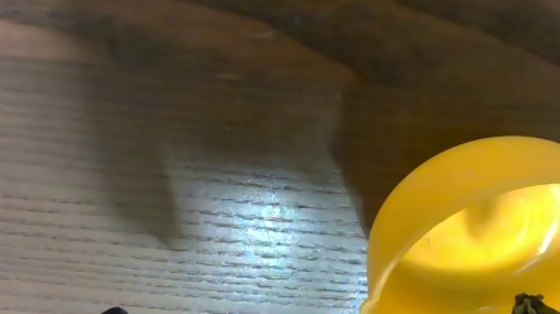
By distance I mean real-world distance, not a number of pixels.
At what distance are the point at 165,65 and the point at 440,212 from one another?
0.071 metres

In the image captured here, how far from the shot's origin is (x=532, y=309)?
79 millimetres

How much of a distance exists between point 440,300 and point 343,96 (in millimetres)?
62

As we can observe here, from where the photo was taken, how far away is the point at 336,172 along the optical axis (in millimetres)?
108

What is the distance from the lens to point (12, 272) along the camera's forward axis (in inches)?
4.93

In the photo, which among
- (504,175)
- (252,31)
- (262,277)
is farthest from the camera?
(262,277)

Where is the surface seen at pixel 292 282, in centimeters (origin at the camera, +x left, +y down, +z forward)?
(-0.4, 3.7, 12.0)

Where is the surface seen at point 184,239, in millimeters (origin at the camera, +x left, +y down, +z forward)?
(26, 23, 118)

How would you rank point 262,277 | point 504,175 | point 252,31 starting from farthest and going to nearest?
point 262,277
point 252,31
point 504,175

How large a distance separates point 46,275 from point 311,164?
3.29 inches

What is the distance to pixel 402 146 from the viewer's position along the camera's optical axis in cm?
10.5

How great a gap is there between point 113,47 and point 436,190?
0.080 metres

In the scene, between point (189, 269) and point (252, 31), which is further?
point (189, 269)

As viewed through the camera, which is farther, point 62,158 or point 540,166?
point 62,158

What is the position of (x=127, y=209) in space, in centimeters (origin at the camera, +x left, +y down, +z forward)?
(4.1, 1.5, 11.6)

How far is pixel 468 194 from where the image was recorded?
77 mm

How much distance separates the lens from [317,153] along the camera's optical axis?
107 mm

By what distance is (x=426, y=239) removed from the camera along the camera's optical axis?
0.107 m

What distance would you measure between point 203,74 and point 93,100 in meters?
0.028

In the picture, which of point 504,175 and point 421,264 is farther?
point 421,264

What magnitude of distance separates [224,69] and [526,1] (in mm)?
72

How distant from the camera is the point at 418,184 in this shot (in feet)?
0.292

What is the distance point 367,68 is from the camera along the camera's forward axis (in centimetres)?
9.9
